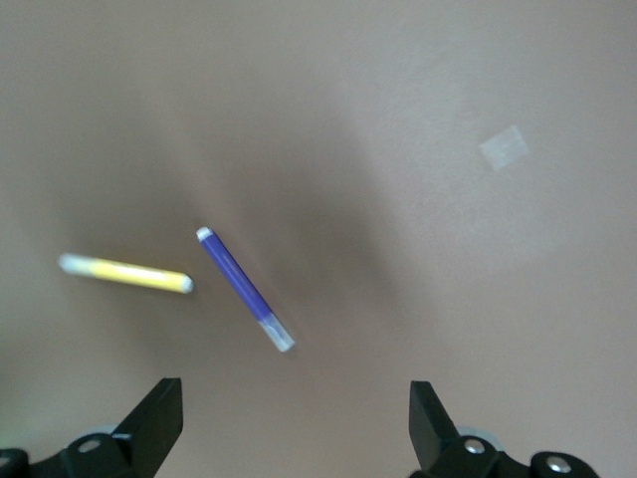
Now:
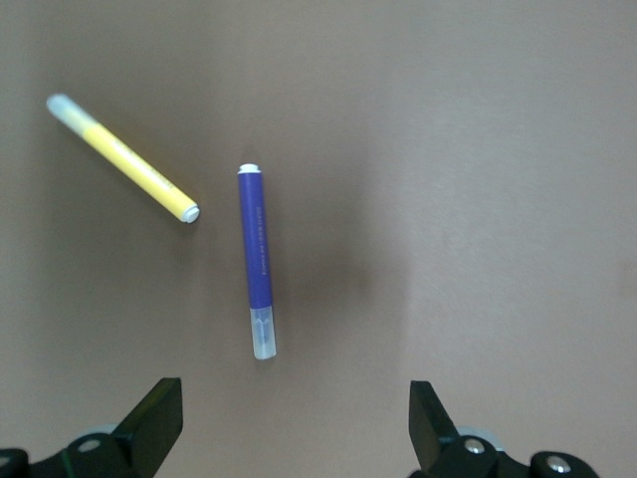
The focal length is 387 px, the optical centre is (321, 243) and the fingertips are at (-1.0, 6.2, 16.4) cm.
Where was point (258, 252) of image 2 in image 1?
[241, 283]
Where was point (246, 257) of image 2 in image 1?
[235, 290]
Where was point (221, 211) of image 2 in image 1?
[205, 271]
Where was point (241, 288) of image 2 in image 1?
[247, 312]
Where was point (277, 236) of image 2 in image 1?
[253, 268]
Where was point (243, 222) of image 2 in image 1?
[222, 270]
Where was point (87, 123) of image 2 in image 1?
[92, 265]
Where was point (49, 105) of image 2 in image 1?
[61, 266]
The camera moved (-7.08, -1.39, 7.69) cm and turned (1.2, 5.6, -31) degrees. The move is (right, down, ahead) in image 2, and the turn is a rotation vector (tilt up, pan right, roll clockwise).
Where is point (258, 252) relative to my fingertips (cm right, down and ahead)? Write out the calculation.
In image 1: (241, 283)
Lens distortion: small
Without the rotation = (241, 283) rotated by (-1.2, -5.6, 31) degrees = (191, 234)
Parallax in x = 191 - 258 = -67 px
Pixels from centre = 191 - 321 = -130 px
Depth = (focal length · move right - pixels from centre · move ahead) / parallax = (387 · (-7.08) - (-130) · 7.69) / (-67) = (-2739.96 - (-999.7)) / (-67) = -1740.26 / (-67) = 26.0 cm
Right of the camera = (x - centre x) · depth / focal length = (258 - 321) · 26.0 / 387 = -4.2 cm
Down from the camera = (y - centre y) · depth / focal length = (252 - 243) · 26.0 / 387 = 0.6 cm
From the fingertips = (right, down, depth) - fingertips = (-4.2, 0.6, 26.0) - (-1.0, 6.2, 16.4) = (-3.2, -5.6, 9.6) cm
Between the fingers? no
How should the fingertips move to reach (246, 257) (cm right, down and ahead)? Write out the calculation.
In image 1: (235, 290)
Lens distortion: small
Without the rotation = (235, 290) rotated by (-1.2, -5.6, 31) degrees = (181, 237)
Parallax in x = 181 - 246 = -65 px
Pixels from centre = 181 - 321 = -140 px
Depth = (focal length · move right - pixels from centre · move ahead) / parallax = (387 · (-7.08) - (-140) · 7.69) / (-65) = (-2739.96 - (-1076.6)) / (-65) = -1663.36 / (-65) = 25.6 cm
Right of the camera = (x - centre x) · depth / focal length = (246 - 321) · 25.6 / 387 = -5.0 cm
Down from the camera = (y - centre y) · depth / focal length = (257 - 243) · 25.6 / 387 = 0.9 cm
From the fingertips = (right, down, depth) - fingertips = (-5.0, 0.9, 25.6) - (-1.0, 6.2, 16.4) = (-4.0, -5.3, 9.2) cm
Between the fingers? no
